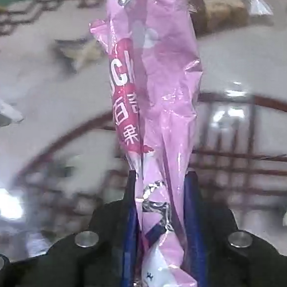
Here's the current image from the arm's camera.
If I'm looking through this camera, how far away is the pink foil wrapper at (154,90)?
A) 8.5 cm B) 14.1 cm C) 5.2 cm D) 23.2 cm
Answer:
B) 14.1 cm
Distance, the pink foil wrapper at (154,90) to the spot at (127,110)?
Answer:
1.7 cm
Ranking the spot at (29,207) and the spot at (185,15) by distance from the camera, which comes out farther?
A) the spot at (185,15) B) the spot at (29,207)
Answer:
B) the spot at (29,207)
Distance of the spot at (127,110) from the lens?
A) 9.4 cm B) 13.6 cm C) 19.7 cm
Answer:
B) 13.6 cm
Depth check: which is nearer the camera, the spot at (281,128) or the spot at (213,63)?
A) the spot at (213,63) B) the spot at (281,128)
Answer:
B) the spot at (281,128)
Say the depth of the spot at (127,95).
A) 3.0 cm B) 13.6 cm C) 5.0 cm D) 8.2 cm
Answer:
B) 13.6 cm
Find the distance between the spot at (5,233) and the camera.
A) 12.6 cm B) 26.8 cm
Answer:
B) 26.8 cm
